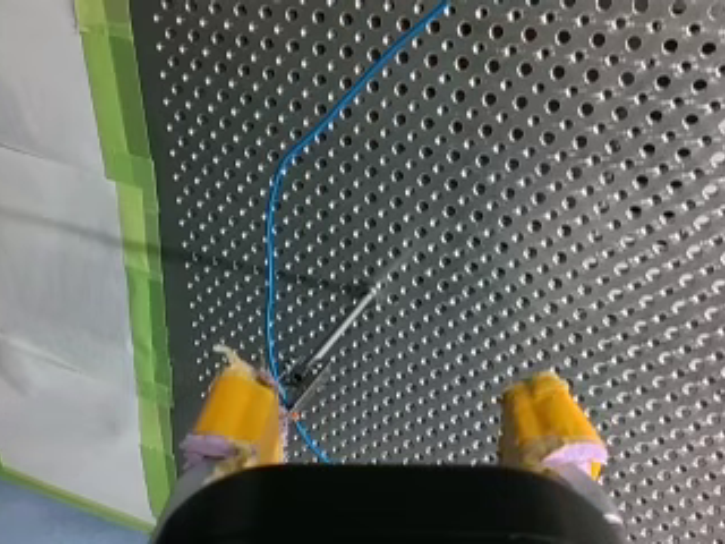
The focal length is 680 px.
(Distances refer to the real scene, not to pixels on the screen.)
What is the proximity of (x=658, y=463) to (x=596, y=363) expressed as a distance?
9.3 cm

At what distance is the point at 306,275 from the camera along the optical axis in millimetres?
554

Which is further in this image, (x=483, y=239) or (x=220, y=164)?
(x=220, y=164)

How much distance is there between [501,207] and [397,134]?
87 millimetres

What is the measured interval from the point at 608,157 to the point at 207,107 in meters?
0.29

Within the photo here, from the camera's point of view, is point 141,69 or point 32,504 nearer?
point 141,69

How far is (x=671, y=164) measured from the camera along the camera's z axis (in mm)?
411

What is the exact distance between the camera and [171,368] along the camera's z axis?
66.5 centimetres

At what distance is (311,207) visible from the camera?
52.5 cm

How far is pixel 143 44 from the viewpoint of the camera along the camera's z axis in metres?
0.52

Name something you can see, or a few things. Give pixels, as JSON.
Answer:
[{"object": "slender metal post", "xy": [338, 334]}, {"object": "thin blue cable", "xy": [268, 243]}]

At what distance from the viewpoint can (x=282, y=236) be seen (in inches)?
21.56

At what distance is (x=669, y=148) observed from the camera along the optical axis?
40.8 cm

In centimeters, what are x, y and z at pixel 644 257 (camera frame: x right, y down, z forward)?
(18.4, -1.0, 44.3)

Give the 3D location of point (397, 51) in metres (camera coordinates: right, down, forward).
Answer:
(0.023, -0.144, 0.449)

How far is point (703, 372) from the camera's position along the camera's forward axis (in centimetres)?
45.7

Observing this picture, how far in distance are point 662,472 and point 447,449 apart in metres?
0.17

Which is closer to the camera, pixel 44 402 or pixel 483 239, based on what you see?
pixel 483 239
